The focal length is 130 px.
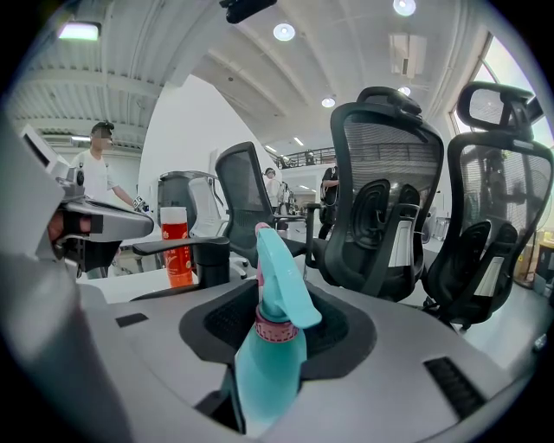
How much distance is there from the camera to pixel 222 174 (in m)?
0.78

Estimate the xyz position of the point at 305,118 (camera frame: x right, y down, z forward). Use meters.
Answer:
(1.201, -4.407, 4.889)

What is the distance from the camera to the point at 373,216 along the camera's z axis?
0.41 metres

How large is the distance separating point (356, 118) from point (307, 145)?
6.03 m

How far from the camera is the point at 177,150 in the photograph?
1707 millimetres

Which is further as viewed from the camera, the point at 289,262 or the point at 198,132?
the point at 198,132

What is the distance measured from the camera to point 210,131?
7.753 feet

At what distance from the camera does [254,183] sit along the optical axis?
1.956ft

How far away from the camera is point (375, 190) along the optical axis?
15.23 inches

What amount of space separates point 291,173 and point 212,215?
5.12 metres

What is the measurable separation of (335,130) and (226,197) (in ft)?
2.56

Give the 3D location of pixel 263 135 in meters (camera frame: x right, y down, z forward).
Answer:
(-0.776, -4.488, 6.401)

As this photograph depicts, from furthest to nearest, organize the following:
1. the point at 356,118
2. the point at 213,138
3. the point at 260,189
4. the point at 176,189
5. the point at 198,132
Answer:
the point at 213,138 > the point at 198,132 > the point at 176,189 > the point at 260,189 > the point at 356,118

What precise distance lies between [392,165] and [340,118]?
236 mm

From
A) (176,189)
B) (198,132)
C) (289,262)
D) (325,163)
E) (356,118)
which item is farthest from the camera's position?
(325,163)

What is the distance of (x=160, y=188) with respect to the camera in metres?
1.26

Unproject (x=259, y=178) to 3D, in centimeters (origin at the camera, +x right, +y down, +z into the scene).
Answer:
(-8.2, -17.3, 55.8)

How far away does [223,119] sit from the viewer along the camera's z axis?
103.30 inches

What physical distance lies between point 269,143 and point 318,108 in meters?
3.03

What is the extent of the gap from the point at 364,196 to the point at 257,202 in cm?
47.0

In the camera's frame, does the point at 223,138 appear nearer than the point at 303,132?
Yes

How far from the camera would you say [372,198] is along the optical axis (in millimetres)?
395

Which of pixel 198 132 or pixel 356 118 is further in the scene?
pixel 198 132
